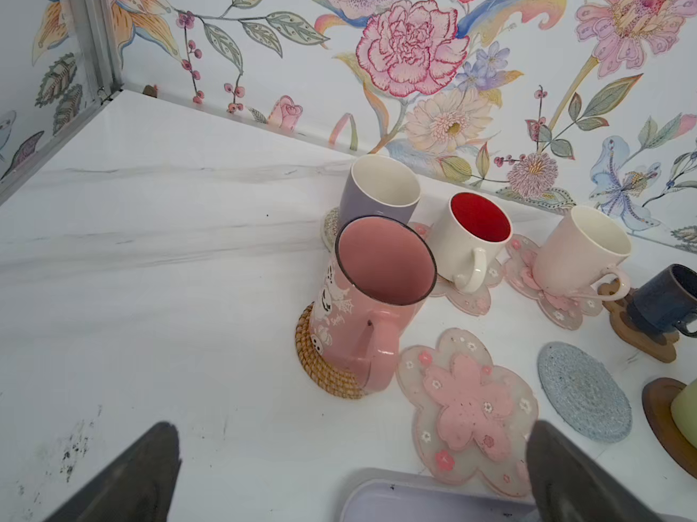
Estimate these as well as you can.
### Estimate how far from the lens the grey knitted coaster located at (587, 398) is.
about 15.8in

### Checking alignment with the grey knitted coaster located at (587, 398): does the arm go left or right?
right

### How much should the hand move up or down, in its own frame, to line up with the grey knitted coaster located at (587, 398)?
9.5in down

